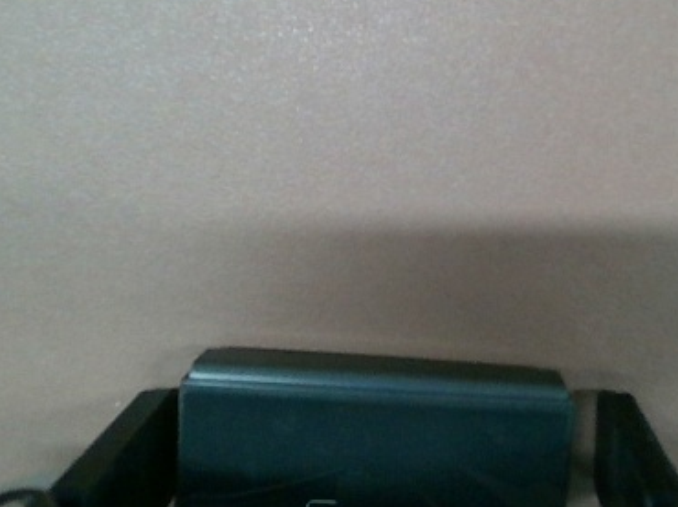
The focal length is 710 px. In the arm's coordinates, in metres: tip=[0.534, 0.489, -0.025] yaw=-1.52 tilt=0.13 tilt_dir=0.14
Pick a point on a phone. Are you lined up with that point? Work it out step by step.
Phone: at (371, 463)
Going straight down, the gripper lands at: (395, 408)
Gap right in the picture ~ -0.002 m
Gap up in the picture ~ 0.001 m
Picture right, in the arm's axes = (cos(yaw), sin(yaw)) = (cos(-1.52), sin(-1.52)) = (0.051, -0.999)
Picture up, in the arm's axes = (-sin(yaw), cos(yaw)) = (0.999, 0.051)
Move = gap right * picture right + gap up * picture up = -0.002 * (0.051, -0.999) + 0.001 * (0.999, 0.051) = (0.001, 0.002) m
Target = tip + move = (0.534, 0.489) + (0.001, 0.002) = (0.535, 0.491) m
Length of the move = sqrt(0.001**2 + 0.002**2) = 0.002 m
Lined up (within 0.02 m)? 0.002 < 0.02, so yes
